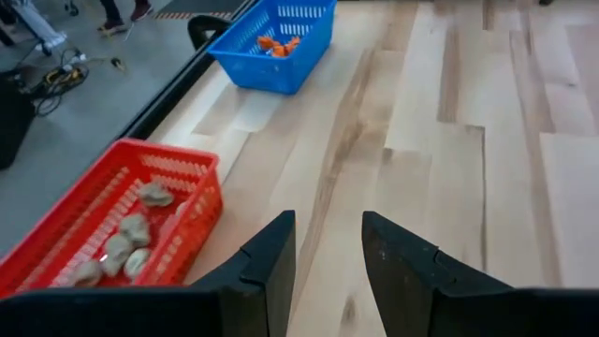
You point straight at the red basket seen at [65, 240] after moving 199mm left and 78mm down.
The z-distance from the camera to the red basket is 239mm.
